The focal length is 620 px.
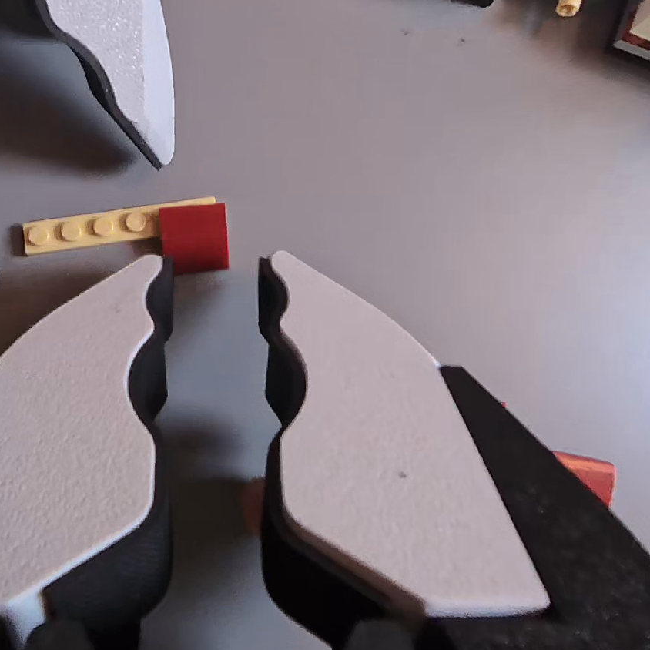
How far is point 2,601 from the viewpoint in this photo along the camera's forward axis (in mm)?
59

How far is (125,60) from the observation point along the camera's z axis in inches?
4.63

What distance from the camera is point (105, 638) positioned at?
0.14 m

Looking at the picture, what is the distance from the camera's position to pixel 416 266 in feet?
0.53

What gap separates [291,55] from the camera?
0.16 m

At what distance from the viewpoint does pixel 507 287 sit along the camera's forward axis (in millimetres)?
167

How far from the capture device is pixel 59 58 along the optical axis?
0.491ft

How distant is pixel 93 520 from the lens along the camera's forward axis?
6.9 centimetres

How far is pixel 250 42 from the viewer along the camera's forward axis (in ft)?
0.52
